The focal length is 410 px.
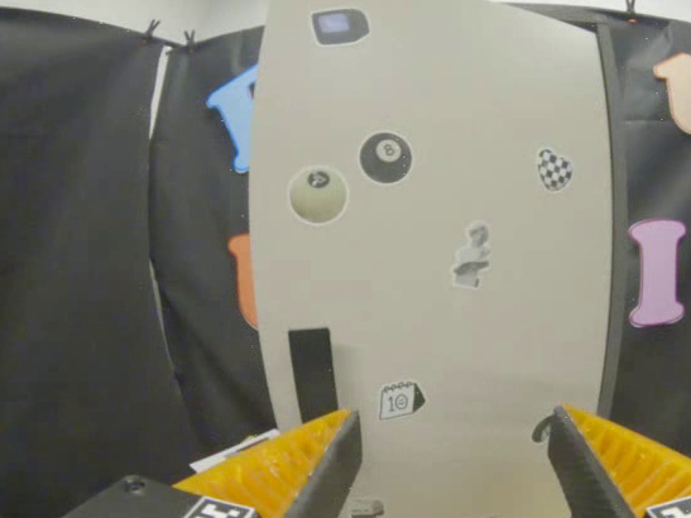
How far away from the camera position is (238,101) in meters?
1.081

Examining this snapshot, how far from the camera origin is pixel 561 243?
0.341 meters

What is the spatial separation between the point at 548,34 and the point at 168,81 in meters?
1.153

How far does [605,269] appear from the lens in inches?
14.06

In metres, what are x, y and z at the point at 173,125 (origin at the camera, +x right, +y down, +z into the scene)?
(-0.533, -0.443, 1.105)

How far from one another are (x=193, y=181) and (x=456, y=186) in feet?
3.182

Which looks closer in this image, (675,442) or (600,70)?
(600,70)

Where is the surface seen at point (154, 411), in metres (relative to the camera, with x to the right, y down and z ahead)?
(-0.576, 0.480, 1.030)

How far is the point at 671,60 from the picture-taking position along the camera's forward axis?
2.317ft

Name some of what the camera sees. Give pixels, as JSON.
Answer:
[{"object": "black vertical handle strip", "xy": [312, 373]}, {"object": "shoe cabinet", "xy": [445, 214]}]

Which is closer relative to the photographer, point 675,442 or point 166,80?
point 675,442

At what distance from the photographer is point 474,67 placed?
305 mm

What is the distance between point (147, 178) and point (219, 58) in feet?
1.517

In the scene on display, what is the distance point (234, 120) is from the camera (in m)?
1.087

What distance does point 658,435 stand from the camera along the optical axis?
81.2 centimetres

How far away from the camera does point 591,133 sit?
0.340 meters

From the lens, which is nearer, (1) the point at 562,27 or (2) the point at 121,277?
(1) the point at 562,27

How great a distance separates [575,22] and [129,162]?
1.075 m
